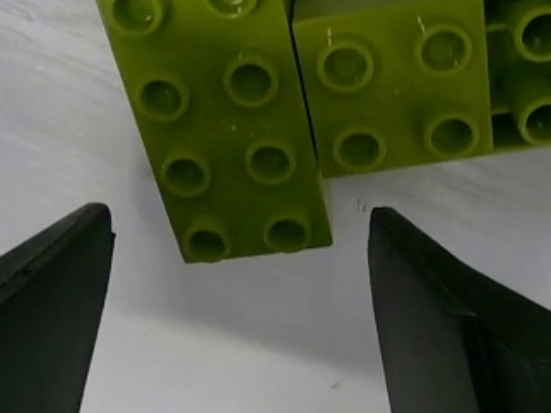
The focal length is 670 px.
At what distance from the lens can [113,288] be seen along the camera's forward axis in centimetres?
18.3

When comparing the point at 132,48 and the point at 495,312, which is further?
the point at 132,48

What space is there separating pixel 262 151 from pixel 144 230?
62 millimetres

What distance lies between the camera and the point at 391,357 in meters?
0.123

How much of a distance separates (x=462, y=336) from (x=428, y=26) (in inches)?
1.99

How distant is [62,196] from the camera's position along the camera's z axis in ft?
0.547

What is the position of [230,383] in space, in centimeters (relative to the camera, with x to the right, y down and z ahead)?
(-1.3, 5.1, 20.1)

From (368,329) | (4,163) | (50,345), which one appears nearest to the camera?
(50,345)

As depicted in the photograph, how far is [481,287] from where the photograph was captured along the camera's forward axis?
9.8 centimetres

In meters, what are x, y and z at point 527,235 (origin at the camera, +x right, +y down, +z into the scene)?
(0.061, 0.007, 0.165)

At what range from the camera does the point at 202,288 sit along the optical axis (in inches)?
7.13

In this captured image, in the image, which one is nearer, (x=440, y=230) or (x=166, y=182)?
(x=166, y=182)

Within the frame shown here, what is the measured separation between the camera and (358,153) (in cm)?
11.9

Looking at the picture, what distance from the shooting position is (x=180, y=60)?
0.112 meters

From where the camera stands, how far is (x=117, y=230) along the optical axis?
0.564 feet

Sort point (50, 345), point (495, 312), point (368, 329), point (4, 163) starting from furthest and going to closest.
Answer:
point (368, 329) > point (4, 163) > point (50, 345) > point (495, 312)

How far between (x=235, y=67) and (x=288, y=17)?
0.50 inches

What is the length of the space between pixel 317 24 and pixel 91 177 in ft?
0.260

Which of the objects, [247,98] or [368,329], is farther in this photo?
[368,329]

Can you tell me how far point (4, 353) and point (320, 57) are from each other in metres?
0.064

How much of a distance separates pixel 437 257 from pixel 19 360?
65 mm

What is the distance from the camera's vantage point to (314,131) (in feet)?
0.393

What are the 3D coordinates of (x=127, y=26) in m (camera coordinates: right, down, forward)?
(-0.024, -0.029, 0.107)
